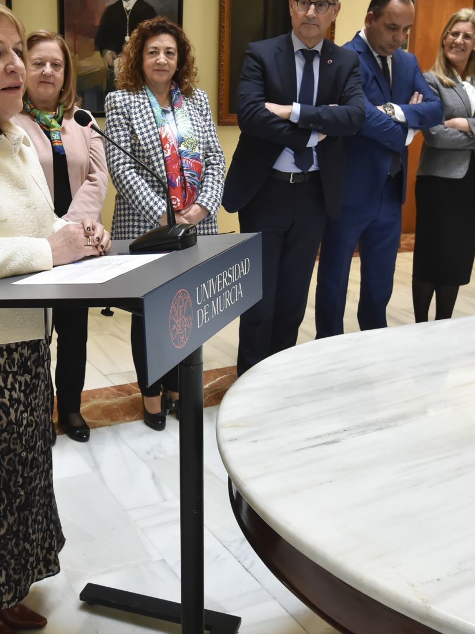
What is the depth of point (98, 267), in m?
1.244
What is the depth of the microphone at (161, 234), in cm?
144.1
